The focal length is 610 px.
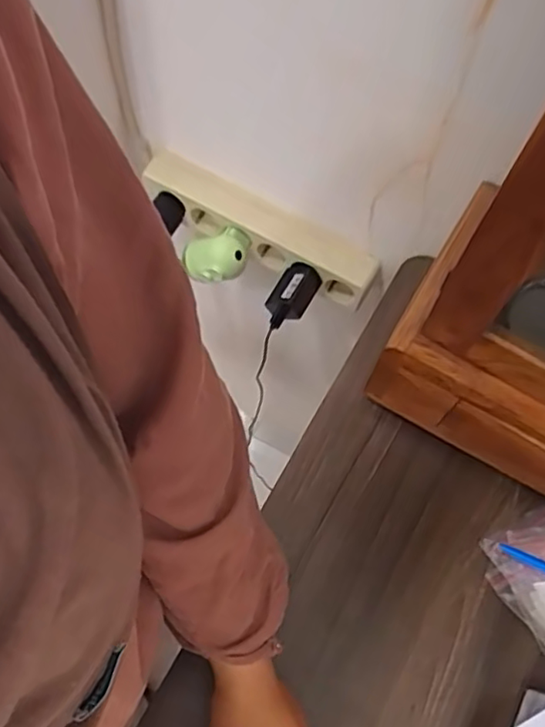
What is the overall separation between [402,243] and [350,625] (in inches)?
15.89

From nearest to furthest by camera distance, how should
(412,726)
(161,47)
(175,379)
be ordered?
(175,379)
(412,726)
(161,47)

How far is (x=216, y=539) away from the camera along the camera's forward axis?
0.362m

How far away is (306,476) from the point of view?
0.575 metres

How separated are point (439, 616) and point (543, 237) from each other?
320mm

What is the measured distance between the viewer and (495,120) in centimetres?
52.3

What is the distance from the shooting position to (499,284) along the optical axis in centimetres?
41.5

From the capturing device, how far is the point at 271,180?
72.3 centimetres

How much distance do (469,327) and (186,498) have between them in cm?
24.8

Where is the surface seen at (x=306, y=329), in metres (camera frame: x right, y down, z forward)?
(0.050, -0.040, 0.978)

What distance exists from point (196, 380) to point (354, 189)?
431mm

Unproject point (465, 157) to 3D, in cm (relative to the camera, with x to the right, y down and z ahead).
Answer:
(16.1, -16.3, 57.3)

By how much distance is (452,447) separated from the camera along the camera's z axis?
0.570 m

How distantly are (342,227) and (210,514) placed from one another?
453 mm

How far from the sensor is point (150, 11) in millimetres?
632

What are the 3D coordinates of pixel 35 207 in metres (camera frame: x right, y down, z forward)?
(-0.076, -0.047, 0.206)

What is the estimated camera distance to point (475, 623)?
504 millimetres

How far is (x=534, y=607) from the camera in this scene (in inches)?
19.77

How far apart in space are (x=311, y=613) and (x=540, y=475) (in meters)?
0.228

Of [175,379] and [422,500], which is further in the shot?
[422,500]

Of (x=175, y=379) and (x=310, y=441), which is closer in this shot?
(x=175, y=379)

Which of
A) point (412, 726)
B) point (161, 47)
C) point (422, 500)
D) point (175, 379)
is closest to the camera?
point (175, 379)

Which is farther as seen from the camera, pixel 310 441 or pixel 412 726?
pixel 310 441
